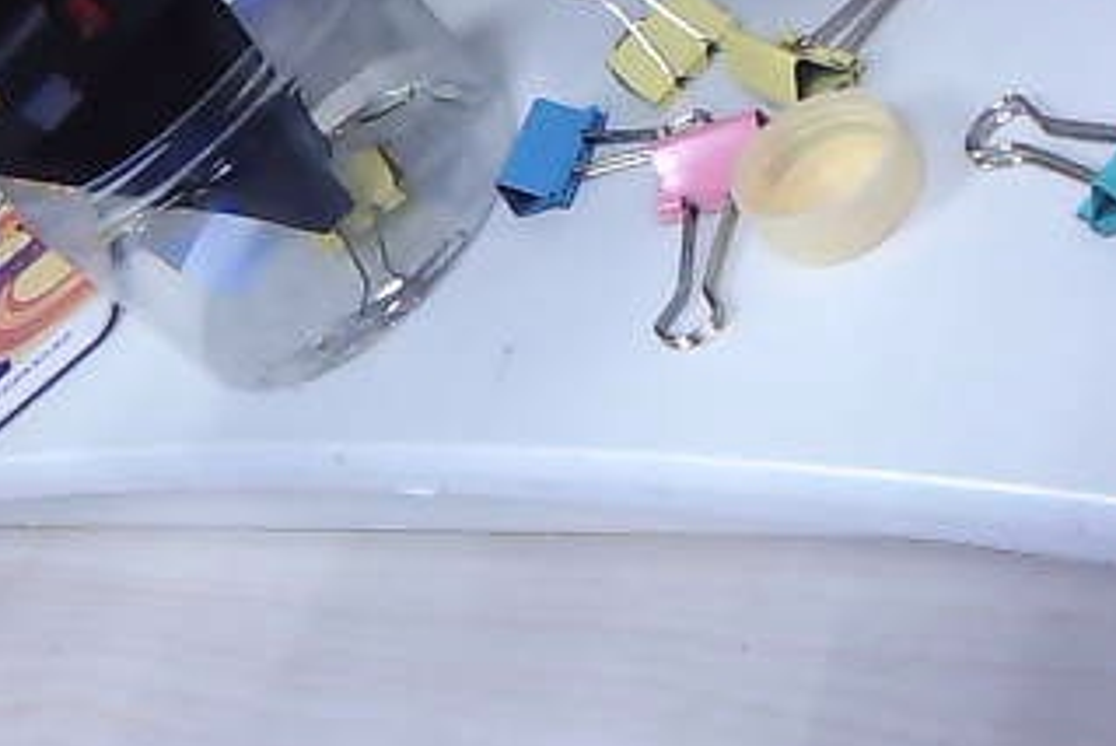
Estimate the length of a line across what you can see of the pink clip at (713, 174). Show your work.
True size ≈ 1.8 cm
Endpoints: (701, 122), (722, 207)
Size in the image = √((722 - 701)² + (207 - 122)²) = 88 px
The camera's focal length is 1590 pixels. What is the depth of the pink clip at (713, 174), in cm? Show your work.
Depth = focal length × true size / size in the image = 1590 × 1.8 / 88 = 32.5 cm
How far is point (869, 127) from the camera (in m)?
0.286
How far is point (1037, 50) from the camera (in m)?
0.284
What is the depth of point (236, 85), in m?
0.312
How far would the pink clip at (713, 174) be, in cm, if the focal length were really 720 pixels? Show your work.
Depth = focal length × true size / size in the image = 720 × 1.8 / 88 = 14.7 cm
